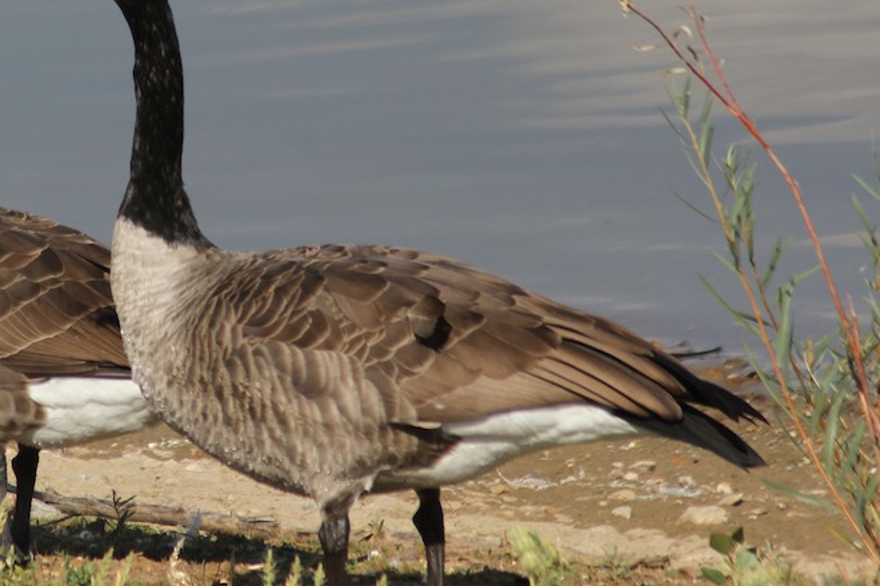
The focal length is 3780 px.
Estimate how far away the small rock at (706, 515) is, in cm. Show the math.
Opposite edges: (680, 515), (728, 515)
Actual size ~ 19.9 cm
Size in pixels = 728 - 680 = 48 px
Depth = focal length * actual size / size in pixels = 3780 * 19.9 / 48 = 1567.1 cm
